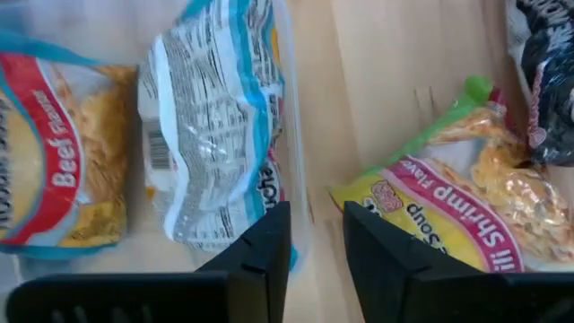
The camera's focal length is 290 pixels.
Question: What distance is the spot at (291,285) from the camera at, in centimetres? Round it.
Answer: 21 centimetres

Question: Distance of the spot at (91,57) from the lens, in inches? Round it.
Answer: 9 inches

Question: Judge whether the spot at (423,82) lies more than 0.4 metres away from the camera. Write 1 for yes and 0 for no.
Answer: 0

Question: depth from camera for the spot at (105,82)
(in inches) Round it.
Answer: 7 inches

